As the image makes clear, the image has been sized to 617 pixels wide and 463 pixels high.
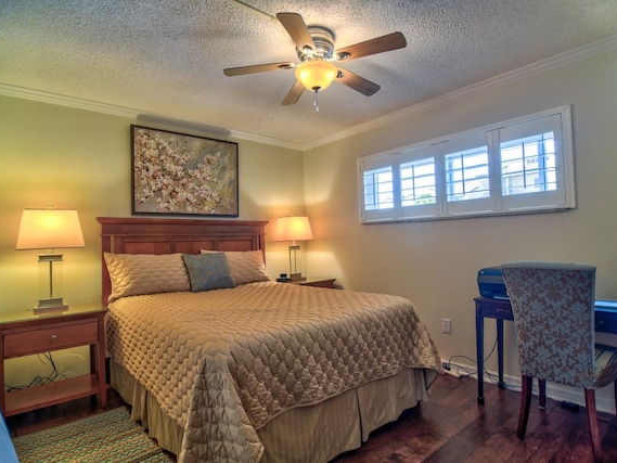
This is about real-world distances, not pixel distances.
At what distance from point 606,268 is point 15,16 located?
3773mm

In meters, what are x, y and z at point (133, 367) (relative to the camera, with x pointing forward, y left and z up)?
(2.20, 1.05, -0.82)

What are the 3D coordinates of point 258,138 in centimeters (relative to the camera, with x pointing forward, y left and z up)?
(414, 57, 107)

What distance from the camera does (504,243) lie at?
2737mm

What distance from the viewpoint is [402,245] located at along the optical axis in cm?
342

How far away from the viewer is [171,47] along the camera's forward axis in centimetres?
225

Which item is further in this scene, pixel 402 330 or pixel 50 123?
pixel 50 123

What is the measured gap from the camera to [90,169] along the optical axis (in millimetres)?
3087

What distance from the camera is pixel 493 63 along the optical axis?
2.51 metres

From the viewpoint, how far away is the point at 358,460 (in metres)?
1.84

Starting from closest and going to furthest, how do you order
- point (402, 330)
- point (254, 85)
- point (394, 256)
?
point (402, 330) < point (254, 85) < point (394, 256)

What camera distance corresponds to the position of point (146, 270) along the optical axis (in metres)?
2.87

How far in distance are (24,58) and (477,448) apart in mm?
3593

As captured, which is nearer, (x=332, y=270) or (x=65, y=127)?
(x=65, y=127)

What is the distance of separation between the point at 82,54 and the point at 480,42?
254 centimetres

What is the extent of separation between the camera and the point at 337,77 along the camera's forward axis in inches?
84.6

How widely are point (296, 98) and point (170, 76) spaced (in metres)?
0.97

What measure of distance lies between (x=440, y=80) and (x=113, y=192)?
2.90 m

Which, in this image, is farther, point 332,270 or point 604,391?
point 332,270

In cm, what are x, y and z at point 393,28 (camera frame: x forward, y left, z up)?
(210, -50, 120)

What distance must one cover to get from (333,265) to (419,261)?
1142mm

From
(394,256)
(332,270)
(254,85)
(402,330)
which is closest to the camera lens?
(402,330)

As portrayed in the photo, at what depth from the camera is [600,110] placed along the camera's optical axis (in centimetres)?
230
